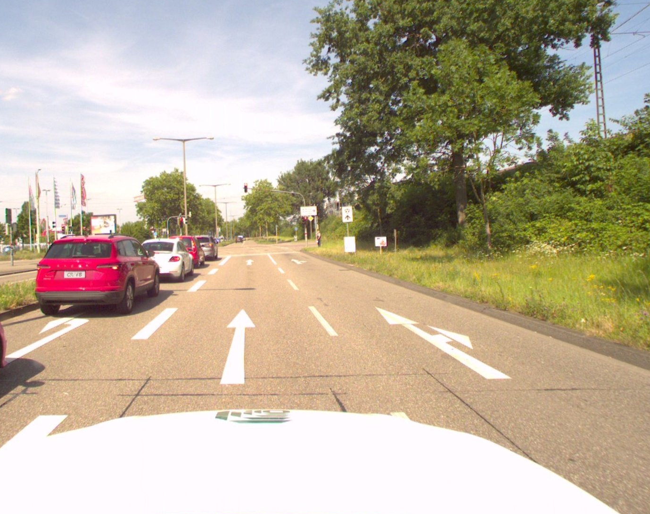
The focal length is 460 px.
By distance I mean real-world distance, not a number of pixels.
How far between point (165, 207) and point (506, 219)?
64345mm

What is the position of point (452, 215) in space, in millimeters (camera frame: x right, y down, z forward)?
(7984, -2724, 31743)

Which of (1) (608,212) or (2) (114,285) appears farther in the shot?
(1) (608,212)

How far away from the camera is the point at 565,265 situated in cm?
1443

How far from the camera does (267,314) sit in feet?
29.2

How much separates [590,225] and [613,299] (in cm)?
960

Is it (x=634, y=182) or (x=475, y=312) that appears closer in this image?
(x=475, y=312)

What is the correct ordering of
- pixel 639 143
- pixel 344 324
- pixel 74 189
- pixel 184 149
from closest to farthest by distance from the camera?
pixel 344 324
pixel 639 143
pixel 184 149
pixel 74 189

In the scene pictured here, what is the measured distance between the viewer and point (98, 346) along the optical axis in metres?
6.08

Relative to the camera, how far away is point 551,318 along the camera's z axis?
25.0ft

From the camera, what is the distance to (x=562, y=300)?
828cm

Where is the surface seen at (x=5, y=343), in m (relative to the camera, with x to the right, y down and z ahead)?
(-3.52, 0.96, 4.55)

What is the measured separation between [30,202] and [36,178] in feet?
49.9

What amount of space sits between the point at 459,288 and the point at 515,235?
1134 cm

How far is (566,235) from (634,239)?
2.99 metres

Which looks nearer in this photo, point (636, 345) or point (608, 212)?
point (636, 345)

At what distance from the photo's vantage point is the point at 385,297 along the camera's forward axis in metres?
11.3

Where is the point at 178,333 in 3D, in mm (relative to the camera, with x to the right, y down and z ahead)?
(-2367, 1200, 7040)

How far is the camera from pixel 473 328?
7.79 meters

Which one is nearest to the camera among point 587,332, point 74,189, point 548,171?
point 587,332

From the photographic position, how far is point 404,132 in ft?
54.9

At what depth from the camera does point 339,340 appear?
6.81 metres

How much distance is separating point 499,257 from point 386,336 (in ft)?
43.9
